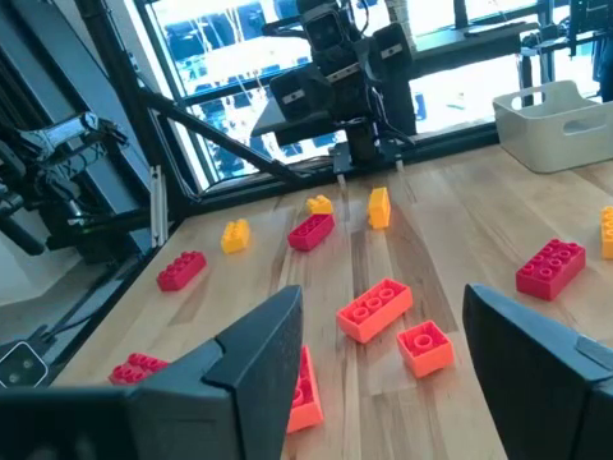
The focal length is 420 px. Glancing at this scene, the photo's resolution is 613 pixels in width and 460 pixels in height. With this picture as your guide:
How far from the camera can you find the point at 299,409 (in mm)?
285

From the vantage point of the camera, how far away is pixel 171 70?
3.543 metres

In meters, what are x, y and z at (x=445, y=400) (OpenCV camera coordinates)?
(0.096, 0.117, 0.275)

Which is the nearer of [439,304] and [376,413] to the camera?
[376,413]

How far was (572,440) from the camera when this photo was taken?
0.058 m

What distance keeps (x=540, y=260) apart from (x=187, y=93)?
3.751 meters

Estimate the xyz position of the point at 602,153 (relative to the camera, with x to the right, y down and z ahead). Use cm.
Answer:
(39.9, -10.3, 51.8)

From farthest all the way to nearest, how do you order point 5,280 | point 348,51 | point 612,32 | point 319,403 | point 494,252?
point 5,280 → point 612,32 → point 348,51 → point 494,252 → point 319,403

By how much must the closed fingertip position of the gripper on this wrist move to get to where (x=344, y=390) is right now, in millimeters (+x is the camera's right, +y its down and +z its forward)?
(7, 102, 204)

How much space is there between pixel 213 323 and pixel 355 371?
0.609 feet

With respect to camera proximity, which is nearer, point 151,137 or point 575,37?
point 151,137

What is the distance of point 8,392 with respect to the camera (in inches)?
1.55

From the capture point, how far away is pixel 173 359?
41.5 centimetres

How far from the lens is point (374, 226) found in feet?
1.774

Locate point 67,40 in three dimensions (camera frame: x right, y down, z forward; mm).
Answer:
(-1082, -863, 1991)

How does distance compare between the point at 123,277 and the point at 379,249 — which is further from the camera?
the point at 123,277

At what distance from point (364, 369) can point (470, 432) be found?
0.095 metres

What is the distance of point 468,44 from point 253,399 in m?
1.119

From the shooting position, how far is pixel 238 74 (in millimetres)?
3596

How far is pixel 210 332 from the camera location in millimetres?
436

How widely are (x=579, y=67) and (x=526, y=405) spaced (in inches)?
139.91

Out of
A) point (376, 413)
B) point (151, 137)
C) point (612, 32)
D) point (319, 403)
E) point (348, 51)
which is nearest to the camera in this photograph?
point (376, 413)

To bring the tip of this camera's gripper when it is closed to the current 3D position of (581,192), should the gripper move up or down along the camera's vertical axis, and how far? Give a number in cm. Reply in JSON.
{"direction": "up", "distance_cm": 6.4}

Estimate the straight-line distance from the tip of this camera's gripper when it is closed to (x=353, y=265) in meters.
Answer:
0.368

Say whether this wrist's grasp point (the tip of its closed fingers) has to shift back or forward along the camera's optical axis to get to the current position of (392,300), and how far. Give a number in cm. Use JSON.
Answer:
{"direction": "forward", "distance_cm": 25.1}

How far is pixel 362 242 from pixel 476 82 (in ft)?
9.672

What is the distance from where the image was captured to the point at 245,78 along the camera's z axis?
141.76 inches
